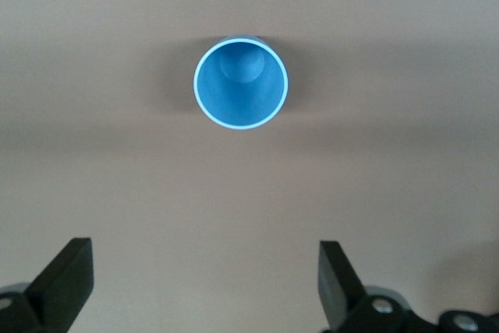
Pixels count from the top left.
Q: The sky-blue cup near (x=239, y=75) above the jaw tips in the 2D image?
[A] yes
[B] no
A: A
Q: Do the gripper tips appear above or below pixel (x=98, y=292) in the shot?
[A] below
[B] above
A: B
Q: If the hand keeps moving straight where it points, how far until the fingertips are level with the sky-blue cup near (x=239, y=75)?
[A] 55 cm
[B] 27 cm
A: B
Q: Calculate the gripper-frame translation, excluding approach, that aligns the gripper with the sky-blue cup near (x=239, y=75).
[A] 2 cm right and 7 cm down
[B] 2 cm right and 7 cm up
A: B
